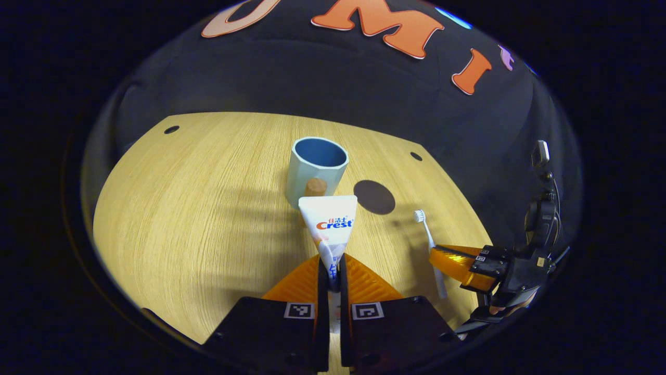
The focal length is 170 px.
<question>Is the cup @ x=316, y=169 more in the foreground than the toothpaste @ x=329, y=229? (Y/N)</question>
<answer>N</answer>
